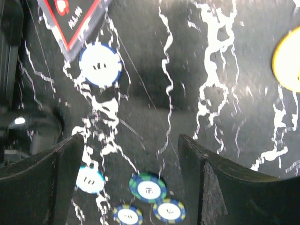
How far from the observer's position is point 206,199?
0.280ft

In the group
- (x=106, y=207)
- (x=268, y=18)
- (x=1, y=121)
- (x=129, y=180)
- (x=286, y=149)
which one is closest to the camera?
(x=268, y=18)

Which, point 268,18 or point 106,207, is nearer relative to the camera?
point 268,18

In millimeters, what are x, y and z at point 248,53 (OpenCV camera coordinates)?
(77, -46, 163)

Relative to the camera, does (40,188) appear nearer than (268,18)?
Yes

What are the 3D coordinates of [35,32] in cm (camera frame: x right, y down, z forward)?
(-10.5, -7.2, 17.9)

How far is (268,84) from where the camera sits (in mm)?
171

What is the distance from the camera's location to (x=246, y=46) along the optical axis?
0.161 meters

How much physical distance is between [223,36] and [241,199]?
0.136 m

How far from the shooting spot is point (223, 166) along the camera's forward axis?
0.275 feet

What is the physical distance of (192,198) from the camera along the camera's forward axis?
10.7cm

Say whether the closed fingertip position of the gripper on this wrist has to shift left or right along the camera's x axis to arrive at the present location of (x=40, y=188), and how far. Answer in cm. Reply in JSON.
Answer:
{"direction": "left", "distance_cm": 3.1}

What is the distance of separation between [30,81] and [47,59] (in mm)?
33

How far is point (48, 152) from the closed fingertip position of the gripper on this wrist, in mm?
61

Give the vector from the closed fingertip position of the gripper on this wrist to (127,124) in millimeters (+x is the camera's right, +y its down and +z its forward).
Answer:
(-8, -7, 58)

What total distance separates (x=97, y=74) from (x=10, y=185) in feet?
0.445

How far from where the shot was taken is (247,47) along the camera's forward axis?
0.161 meters

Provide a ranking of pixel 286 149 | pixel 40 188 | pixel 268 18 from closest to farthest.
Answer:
pixel 40 188, pixel 268 18, pixel 286 149

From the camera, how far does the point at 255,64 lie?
0.166 metres

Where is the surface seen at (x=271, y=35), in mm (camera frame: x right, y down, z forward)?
(90, -58, 155)

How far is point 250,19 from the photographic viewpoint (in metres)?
0.153

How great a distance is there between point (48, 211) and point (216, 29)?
0.532 feet

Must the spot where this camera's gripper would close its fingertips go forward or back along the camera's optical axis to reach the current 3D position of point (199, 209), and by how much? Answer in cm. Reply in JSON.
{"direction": "back", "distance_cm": 5.3}

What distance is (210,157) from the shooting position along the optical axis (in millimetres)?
97

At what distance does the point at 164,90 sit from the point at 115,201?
0.164 meters

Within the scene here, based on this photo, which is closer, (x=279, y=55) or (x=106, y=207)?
(x=279, y=55)

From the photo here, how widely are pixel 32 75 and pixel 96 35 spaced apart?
8.2 cm
